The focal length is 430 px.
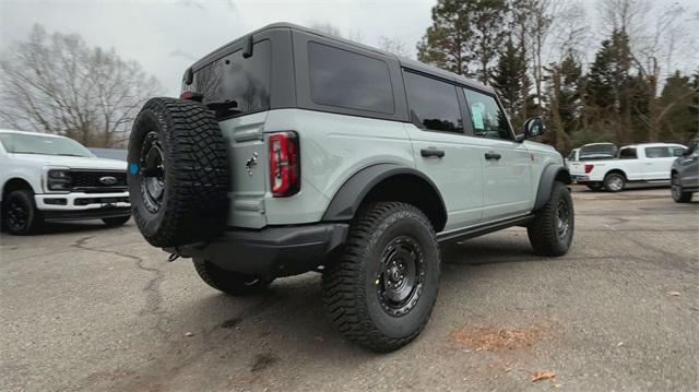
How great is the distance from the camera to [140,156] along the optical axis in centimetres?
287

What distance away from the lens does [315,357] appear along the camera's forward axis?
2.70 meters

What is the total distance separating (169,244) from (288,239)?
71 cm

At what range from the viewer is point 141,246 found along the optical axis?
6543 millimetres

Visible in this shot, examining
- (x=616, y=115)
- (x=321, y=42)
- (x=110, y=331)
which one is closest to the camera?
(x=321, y=42)

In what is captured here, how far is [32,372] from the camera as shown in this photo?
263 cm

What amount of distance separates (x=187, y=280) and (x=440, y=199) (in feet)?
9.37

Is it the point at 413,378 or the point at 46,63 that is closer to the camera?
the point at 413,378

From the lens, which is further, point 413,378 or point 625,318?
point 625,318

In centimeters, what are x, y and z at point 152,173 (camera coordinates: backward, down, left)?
(-279, -15, 127)

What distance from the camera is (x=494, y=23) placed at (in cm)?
2908

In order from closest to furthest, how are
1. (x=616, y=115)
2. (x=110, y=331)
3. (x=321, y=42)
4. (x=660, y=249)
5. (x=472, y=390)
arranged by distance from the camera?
1. (x=472, y=390)
2. (x=321, y=42)
3. (x=110, y=331)
4. (x=660, y=249)
5. (x=616, y=115)

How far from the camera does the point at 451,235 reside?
135 inches

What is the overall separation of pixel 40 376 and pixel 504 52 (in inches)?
1234

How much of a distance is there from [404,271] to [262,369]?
1.07m

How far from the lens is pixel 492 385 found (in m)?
2.26

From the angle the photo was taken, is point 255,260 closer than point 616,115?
Yes

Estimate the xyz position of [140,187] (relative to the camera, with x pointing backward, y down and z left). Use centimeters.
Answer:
(-285, -6, 138)

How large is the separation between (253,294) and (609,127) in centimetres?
3142

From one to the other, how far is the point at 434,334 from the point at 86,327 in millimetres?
2622

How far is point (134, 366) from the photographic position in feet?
8.84

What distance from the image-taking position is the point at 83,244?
269 inches

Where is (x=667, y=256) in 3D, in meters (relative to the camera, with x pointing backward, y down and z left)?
(-4.86, 0.67, -3.58)
